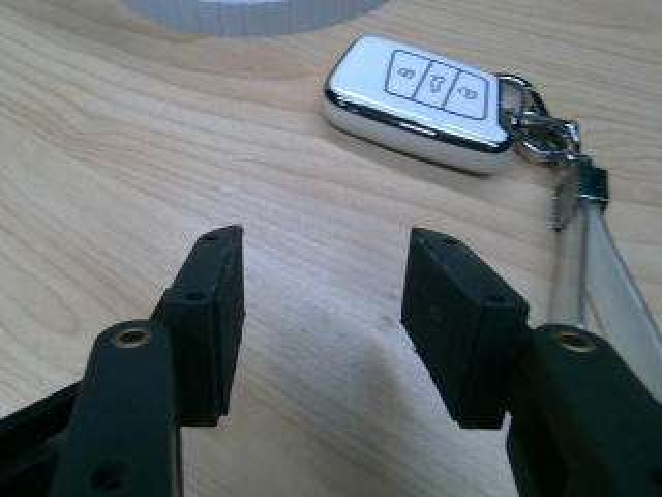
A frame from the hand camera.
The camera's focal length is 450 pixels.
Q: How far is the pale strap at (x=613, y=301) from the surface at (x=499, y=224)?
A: The Euclidean distance from the pale strap at (x=613, y=301) to the surface at (x=499, y=224) measures 1.5 inches.
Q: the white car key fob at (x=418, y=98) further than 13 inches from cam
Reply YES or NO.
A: NO
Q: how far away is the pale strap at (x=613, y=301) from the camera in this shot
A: Measured from the camera, the pale strap at (x=613, y=301) is 5.4 inches away.
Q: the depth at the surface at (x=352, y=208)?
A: The photo places the surface at (x=352, y=208) at a depth of 5.9 inches.
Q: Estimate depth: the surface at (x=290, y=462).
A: The distance between the lens and the surface at (x=290, y=462) is 4.3 inches.
